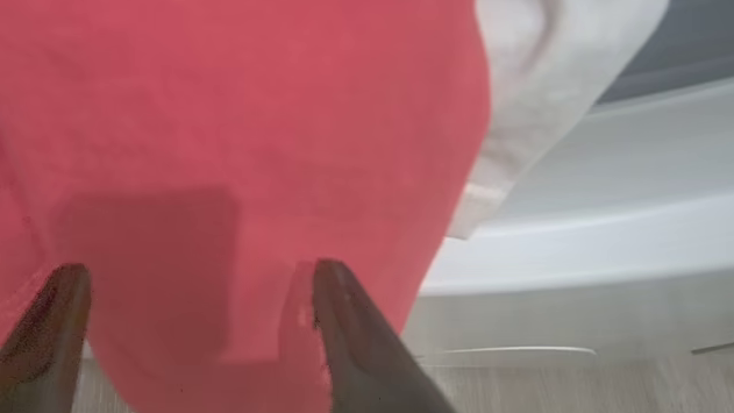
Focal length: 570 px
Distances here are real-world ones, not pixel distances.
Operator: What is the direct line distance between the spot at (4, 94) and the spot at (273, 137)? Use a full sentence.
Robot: A straight line from the spot at (4, 94) to the spot at (273, 137) would be 4.8 cm long.
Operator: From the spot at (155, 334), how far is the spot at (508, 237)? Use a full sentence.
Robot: As the crow flies, the spot at (155, 334) to the spot at (508, 237) is 12.8 cm.
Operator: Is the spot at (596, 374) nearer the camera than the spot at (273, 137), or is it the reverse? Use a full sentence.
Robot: Looking at the spot at (596, 374) and the spot at (273, 137), the camera sits closer to the spot at (273, 137).
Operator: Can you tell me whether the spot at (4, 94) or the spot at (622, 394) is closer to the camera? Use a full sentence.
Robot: Between the spot at (4, 94) and the spot at (622, 394), the one more in the foreground is the spot at (4, 94).
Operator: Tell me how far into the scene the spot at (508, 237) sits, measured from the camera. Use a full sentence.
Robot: The spot at (508, 237) has a depth from the camera of 20.8 cm.
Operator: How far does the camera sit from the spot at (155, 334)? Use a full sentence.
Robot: From the lens, the spot at (155, 334) is about 12.0 cm away.
